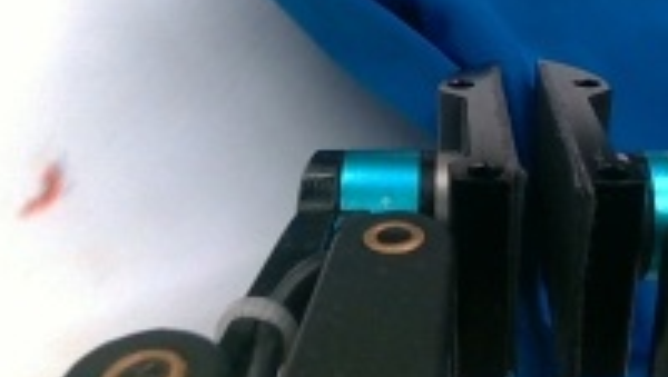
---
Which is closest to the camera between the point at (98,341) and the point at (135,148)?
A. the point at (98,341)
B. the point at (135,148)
A
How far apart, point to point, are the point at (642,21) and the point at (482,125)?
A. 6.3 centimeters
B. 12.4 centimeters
B
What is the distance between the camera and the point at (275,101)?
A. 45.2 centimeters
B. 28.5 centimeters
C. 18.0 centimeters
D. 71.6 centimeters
C
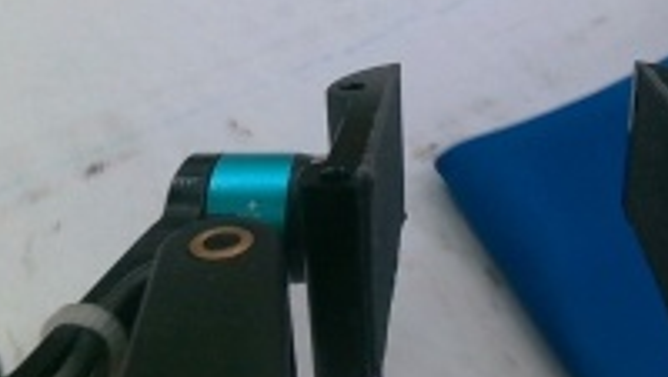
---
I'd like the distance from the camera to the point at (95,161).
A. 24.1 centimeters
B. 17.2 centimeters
B
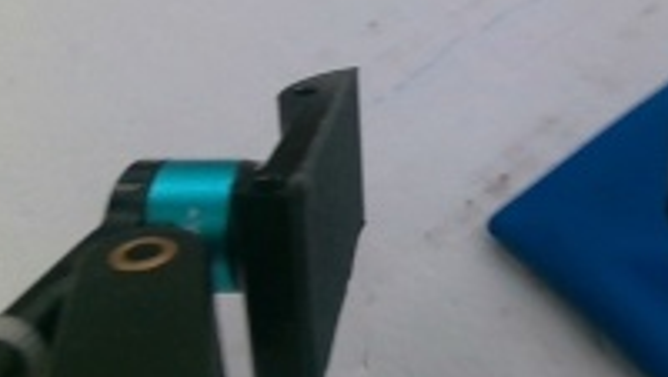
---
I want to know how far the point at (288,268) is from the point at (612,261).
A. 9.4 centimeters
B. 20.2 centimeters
A
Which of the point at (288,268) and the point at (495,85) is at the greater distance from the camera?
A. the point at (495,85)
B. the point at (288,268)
A
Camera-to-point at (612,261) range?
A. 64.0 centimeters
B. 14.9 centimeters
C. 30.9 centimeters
B
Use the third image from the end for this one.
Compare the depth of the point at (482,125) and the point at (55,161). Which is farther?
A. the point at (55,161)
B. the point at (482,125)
A
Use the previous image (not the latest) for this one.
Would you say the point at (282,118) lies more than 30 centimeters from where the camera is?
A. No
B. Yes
A
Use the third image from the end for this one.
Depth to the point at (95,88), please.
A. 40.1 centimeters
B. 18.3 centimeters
B
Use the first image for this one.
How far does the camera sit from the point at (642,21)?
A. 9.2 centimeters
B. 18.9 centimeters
B
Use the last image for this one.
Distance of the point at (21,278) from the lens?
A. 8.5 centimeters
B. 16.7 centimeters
B
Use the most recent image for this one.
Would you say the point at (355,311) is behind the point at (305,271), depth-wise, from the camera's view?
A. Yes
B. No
A
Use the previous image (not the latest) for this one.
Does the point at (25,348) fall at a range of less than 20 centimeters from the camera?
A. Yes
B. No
A
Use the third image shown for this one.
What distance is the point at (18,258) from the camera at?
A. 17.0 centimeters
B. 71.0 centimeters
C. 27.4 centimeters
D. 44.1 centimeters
A
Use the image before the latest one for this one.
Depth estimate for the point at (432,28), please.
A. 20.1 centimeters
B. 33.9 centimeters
A
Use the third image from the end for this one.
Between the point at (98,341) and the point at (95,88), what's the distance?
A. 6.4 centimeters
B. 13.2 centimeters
A
